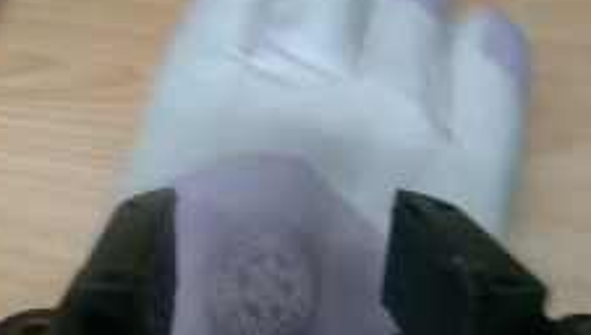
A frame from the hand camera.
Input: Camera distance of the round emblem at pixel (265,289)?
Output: ~11.4 cm
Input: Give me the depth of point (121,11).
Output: ~22.2 cm
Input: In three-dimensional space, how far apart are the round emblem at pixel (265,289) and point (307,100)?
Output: ~5.5 cm
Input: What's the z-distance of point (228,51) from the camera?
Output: ~16.4 cm
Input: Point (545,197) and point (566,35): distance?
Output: ~6.7 cm
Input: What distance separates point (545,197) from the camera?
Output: ~18.3 cm
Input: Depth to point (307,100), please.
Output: ~14.9 cm
